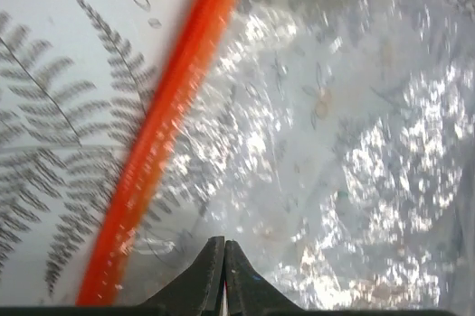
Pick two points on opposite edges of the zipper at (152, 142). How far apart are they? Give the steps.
Real size: about 1.4 cm
Edges: (137, 136), (171, 149)
Apparent size = sqrt((171 - 137)^2 + (149 - 136)^2) = 36 px
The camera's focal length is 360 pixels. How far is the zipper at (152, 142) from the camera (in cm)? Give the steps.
Depth = focal length * real size / apparent size = 360 * 1.4 / 36 = 14.0 cm
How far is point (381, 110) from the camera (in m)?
0.219
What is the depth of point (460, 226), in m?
0.308
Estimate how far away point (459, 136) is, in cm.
28.4
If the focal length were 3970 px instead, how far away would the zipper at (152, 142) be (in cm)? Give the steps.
Depth = focal length * real size / apparent size = 3970 * 1.4 / 36 = 154.4 cm
